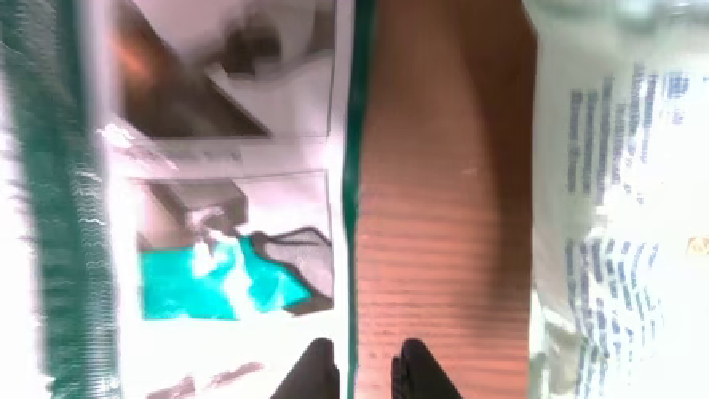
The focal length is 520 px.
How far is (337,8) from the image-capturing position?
0.129m

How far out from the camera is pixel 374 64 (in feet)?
0.456

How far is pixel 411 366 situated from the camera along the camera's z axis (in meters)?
0.081

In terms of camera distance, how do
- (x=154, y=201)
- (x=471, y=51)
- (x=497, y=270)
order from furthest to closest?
(x=497, y=270), (x=471, y=51), (x=154, y=201)

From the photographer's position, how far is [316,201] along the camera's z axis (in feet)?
0.449

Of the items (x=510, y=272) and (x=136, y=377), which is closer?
(x=136, y=377)

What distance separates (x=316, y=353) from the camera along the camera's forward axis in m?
0.086

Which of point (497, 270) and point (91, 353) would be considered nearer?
point (91, 353)

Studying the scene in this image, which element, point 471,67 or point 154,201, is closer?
point 154,201

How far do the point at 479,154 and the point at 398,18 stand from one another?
4.6 cm

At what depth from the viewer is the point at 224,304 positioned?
0.439 ft

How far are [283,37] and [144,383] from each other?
9.5 cm

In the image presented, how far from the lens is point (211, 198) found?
124 millimetres

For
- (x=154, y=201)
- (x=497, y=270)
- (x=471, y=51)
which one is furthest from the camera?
(x=497, y=270)

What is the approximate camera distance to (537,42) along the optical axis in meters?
0.147

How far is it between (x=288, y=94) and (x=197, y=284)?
5.3 centimetres

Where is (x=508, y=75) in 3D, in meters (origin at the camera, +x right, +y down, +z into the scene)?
(0.045, -0.036, 0.148)

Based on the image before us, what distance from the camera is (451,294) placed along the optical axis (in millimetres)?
163

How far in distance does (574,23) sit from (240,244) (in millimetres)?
110

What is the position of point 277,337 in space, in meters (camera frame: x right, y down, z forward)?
(-0.021, 0.037, 0.140)

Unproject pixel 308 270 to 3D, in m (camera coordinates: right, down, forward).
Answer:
(-0.012, 0.019, 0.138)
